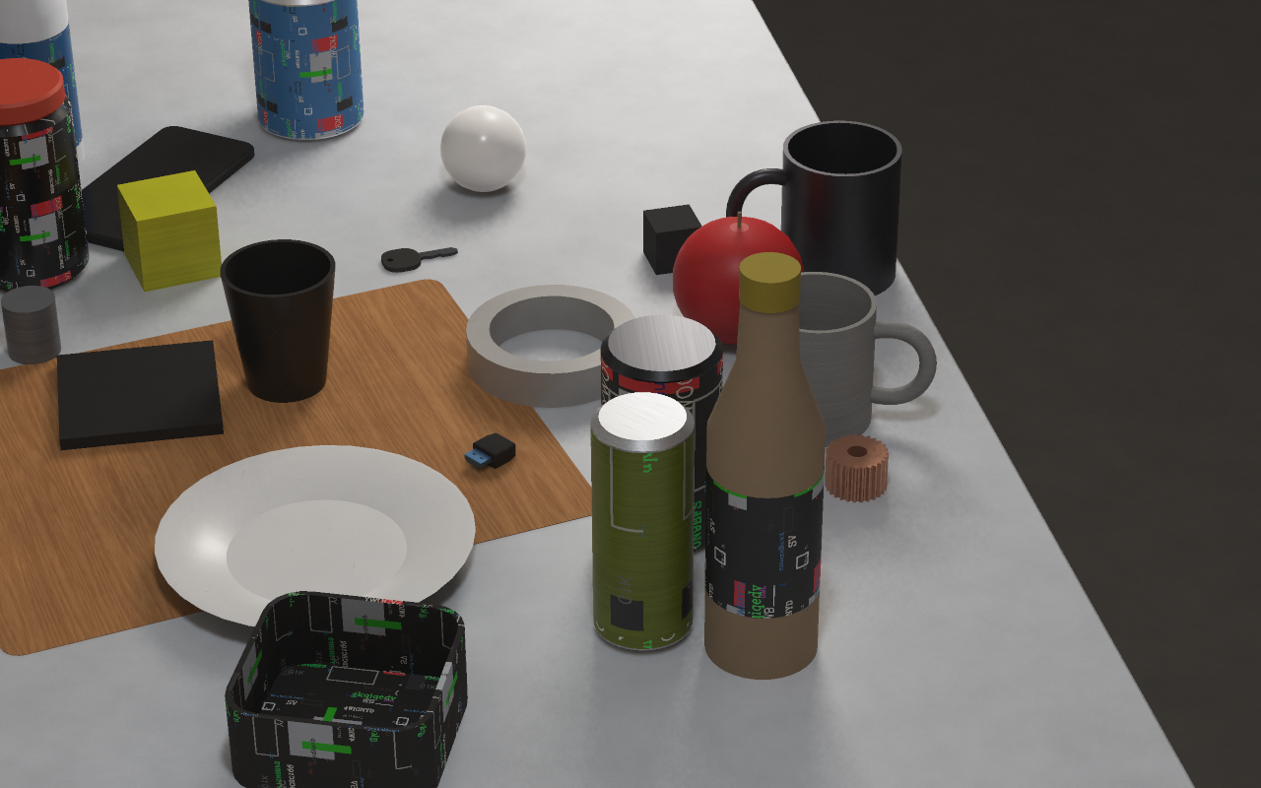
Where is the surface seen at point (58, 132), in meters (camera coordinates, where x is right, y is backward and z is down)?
(-0.354, -1.824, -0.162)

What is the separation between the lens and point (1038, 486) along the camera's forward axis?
2852mm

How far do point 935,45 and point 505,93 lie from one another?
1.645m

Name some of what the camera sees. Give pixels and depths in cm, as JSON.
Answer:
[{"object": "plate", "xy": [313, 530], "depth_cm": 164.3}, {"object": "cup", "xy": [281, 315], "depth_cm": 171.9}]

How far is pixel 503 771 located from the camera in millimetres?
1475

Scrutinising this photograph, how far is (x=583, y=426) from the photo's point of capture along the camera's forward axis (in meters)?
1.740

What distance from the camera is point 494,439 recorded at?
170.8 centimetres

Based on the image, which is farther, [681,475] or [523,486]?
[523,486]

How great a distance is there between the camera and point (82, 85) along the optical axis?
6.952ft

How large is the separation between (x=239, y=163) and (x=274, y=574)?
478 millimetres

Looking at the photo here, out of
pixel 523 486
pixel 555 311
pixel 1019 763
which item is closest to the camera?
pixel 1019 763

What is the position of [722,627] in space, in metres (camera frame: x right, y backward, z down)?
(0.048, -1.529, 0.121)

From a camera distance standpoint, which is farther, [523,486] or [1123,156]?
[1123,156]

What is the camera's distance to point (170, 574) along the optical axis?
62.56 inches

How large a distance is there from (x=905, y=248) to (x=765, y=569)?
1777 mm

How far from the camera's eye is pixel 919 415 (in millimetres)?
1748

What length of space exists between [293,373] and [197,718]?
0.298 meters

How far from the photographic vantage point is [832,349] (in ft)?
5.525
